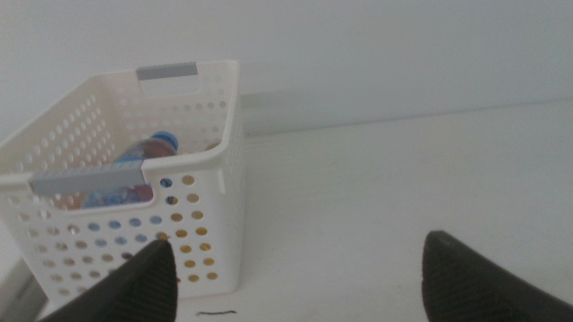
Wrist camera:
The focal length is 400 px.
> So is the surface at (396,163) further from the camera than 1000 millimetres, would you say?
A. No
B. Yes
A.
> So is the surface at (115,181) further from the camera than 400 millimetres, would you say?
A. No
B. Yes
A.
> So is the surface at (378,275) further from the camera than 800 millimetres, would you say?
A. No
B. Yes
A.
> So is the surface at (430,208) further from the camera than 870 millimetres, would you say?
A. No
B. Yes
A.
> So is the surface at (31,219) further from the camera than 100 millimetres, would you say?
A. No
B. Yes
B.
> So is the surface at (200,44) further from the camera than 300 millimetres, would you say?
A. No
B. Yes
B.
